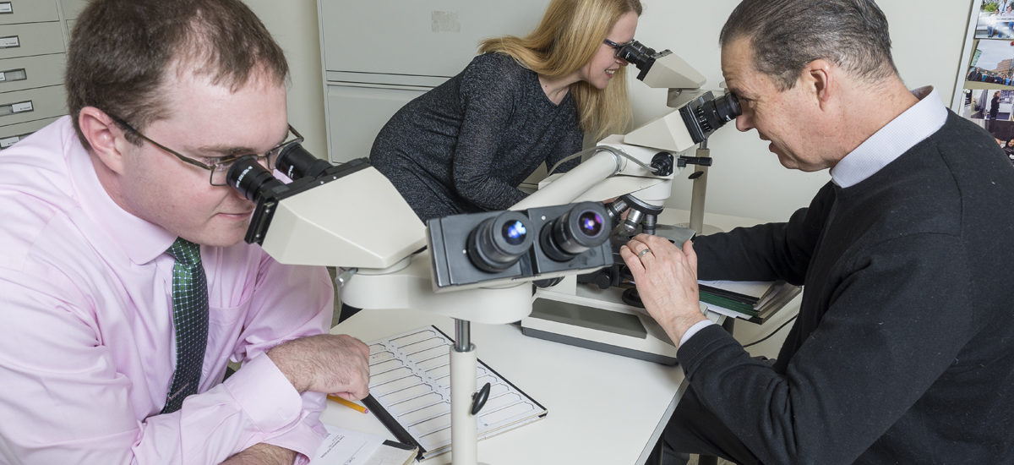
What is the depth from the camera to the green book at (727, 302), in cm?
147.0
